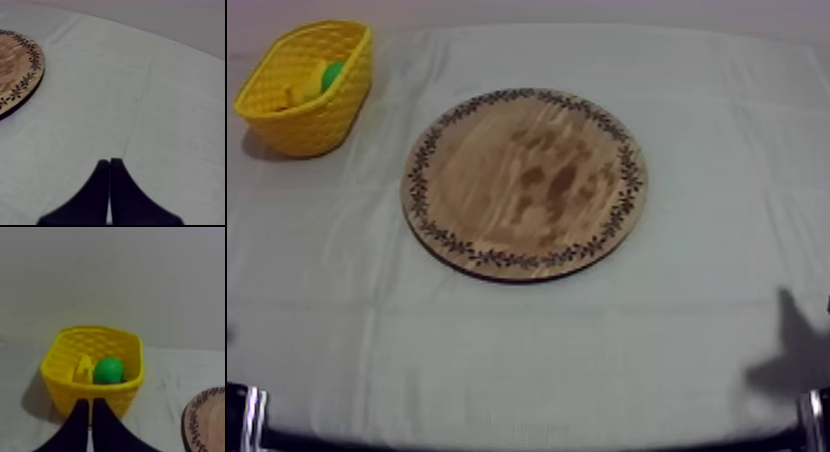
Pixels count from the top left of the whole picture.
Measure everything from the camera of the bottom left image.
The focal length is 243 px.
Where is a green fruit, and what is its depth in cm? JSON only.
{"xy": [108, 371], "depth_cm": 53.0}
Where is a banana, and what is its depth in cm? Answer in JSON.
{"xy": [83, 370], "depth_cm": 56.3}
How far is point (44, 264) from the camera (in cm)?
67.0
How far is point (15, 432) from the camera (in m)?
0.440
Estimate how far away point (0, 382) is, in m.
0.586
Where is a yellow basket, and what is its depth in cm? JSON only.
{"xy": [62, 361], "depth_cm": 56.3}
